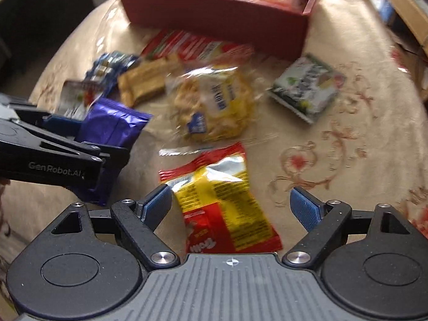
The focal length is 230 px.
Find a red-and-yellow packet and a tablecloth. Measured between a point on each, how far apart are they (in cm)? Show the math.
Red-and-yellow packet: at (223, 193), depth ~ 16.7 cm
Tablecloth: at (340, 126), depth ~ 21.6 cm
Gap across the image ~ 12.8 cm
Depth gap = 21.6 - 16.7 = 4.9 cm
Distance = sqrt(gap across the image**2 + depth gap**2) = sqrt(12.8**2 + 4.9**2) = 13.7 cm
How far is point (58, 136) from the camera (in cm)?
11.7
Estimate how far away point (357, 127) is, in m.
0.214
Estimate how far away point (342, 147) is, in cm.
20.5
